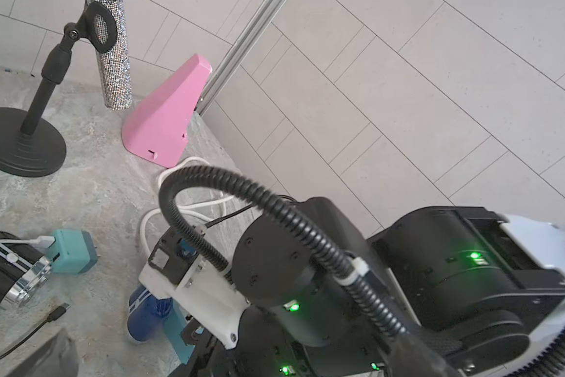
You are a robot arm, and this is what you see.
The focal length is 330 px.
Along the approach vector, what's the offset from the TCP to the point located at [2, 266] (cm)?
Roughly 17.7cm
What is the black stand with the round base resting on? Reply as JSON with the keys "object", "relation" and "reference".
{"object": "black stand", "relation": "on", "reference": "grey tabletop"}
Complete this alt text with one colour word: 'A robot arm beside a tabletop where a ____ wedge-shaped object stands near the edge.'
Pink
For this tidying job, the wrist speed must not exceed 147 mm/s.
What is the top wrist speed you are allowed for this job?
The wrist may move at up to 147 mm/s.
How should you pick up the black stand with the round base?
Grip its upright post firmly and lift it straight up so that it doesn't tip over.
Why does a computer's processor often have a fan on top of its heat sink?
The fan moves air over the heat sink to carry heat away and keep the processor from overheating.
